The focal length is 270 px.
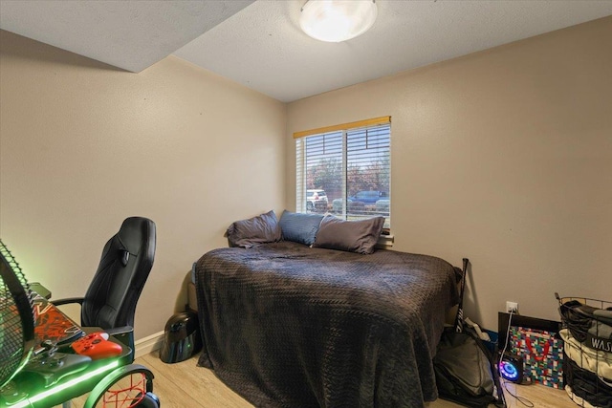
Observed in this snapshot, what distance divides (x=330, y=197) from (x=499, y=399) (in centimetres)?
225

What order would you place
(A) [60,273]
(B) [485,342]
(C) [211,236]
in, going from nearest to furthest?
(A) [60,273] → (B) [485,342] → (C) [211,236]

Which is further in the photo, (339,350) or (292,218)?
(292,218)

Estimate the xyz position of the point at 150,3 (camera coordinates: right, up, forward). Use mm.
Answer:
(-776, 1003, 1361)

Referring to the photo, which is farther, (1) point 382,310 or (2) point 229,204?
(2) point 229,204

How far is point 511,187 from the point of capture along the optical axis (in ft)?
7.03

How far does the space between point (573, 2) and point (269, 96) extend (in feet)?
8.68

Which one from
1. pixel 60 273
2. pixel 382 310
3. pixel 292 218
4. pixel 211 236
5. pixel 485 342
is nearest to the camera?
pixel 382 310

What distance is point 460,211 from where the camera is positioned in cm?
237

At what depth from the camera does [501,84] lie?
7.12ft

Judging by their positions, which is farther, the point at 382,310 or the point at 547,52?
the point at 547,52

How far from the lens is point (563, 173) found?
1.95 metres

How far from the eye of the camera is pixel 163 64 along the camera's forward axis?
229cm

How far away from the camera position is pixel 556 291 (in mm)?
1975

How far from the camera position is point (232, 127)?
2.87 metres

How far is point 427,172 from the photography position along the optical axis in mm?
2529

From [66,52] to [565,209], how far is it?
361 cm

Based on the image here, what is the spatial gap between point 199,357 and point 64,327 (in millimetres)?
1351

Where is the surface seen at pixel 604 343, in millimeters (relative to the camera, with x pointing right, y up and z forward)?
(1670, -780, 1522)

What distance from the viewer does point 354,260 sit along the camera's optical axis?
2287mm

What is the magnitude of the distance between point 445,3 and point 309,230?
85.3 inches

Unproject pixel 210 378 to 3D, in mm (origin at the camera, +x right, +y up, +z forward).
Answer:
(-676, -1243, 1936)

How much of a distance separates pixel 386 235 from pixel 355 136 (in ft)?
3.77
